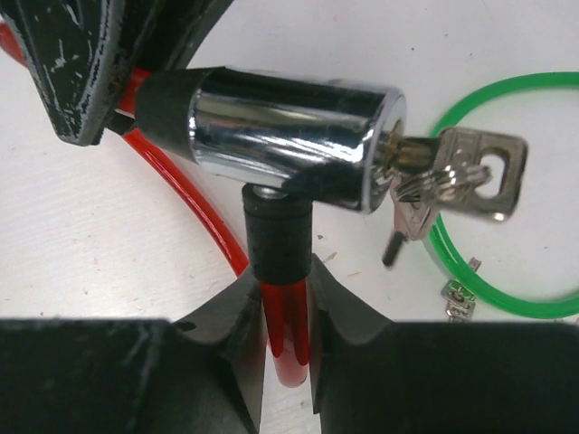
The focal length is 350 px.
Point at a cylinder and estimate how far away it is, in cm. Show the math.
Pixel: (306, 139)
Edge pixels: (253, 184), (278, 76)
Apparent span = sqrt((278 - 253)^2 + (184 - 76)^2) = 111 px
Actual span: about 2.2 cm
Depth = focal length * actual span / apparent span = 350 * 2.2 / 111 = 6.9 cm
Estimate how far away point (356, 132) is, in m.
0.062
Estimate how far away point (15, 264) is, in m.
0.230
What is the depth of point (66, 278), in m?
0.232
